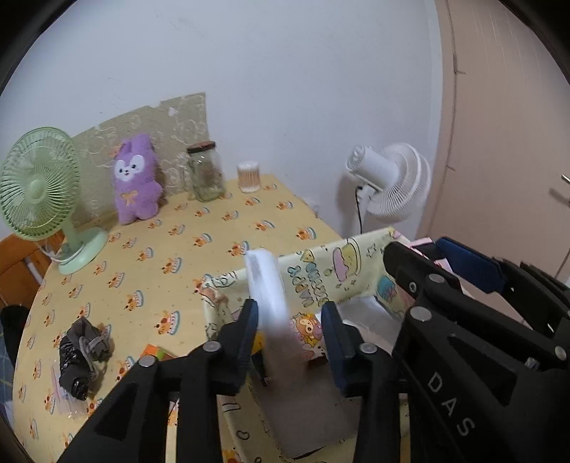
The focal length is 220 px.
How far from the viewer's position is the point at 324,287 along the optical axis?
0.690ft

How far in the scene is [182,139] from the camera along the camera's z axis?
0.50 metres

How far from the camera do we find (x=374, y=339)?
20.8 centimetres

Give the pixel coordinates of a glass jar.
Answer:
(206, 171)

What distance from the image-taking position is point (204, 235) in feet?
1.29

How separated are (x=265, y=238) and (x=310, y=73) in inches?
21.60

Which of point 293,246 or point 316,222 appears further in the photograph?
point 316,222

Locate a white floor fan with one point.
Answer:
[388, 185]

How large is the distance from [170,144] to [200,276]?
1.388 feet

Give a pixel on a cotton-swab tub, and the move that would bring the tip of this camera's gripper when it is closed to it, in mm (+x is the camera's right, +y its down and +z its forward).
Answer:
[249,176], offset (-95, -217, 389)

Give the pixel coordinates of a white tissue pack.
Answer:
[267, 291]

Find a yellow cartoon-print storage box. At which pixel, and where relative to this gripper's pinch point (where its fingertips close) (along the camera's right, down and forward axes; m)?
(320, 281), offset (0.032, -0.005, 0.074)

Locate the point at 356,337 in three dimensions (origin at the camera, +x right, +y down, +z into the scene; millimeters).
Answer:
(28, 36, 82)

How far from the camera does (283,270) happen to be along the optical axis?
0.18 m

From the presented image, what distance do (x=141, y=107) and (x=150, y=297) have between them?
0.50m

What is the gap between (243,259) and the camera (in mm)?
336

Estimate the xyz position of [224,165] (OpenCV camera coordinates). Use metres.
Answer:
(-0.184, -0.248, 0.596)

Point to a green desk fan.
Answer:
(39, 192)

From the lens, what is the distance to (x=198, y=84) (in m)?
0.43

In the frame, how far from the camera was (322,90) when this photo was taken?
1.848 feet

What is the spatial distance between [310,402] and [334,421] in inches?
1.15

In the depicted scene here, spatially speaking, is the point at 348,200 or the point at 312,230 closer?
the point at 312,230

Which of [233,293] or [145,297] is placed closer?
[233,293]
